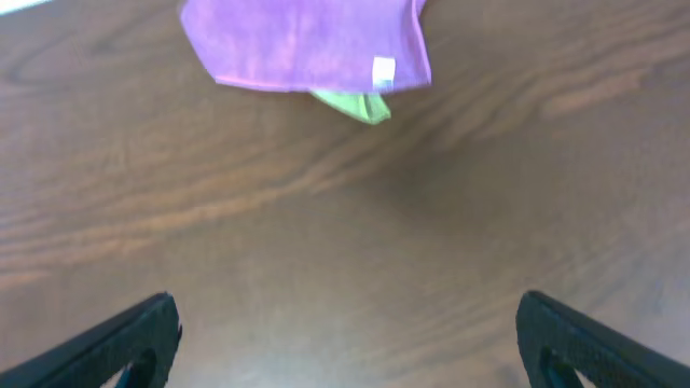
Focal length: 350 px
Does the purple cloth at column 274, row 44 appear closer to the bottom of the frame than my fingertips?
no
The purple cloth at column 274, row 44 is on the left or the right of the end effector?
left
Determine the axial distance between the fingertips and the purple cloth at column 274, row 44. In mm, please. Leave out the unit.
321
